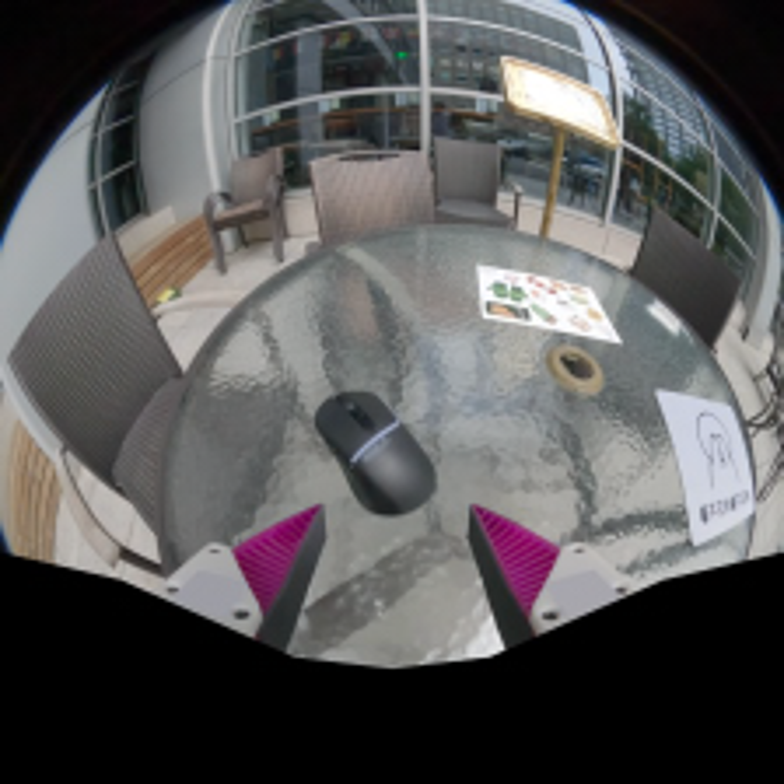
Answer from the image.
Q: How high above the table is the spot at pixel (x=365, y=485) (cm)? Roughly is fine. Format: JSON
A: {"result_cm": 2}
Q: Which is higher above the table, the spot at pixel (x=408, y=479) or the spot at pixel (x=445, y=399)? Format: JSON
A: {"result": "spot at pixel (x=408, y=479)"}
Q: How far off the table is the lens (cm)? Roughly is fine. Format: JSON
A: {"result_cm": 22}
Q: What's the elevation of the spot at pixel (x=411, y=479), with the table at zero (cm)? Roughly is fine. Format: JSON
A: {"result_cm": 2}
